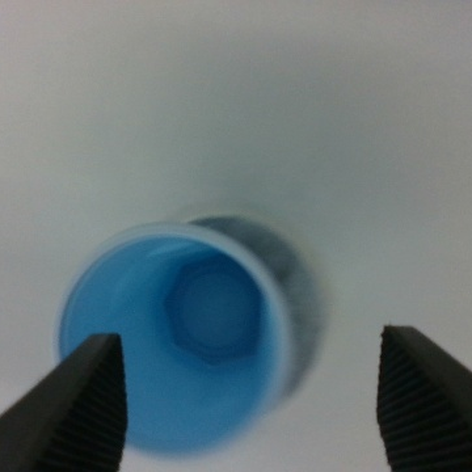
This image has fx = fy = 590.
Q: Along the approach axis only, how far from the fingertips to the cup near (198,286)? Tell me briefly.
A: 12.6 cm ahead.
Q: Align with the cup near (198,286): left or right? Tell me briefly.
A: Left, no doubt.
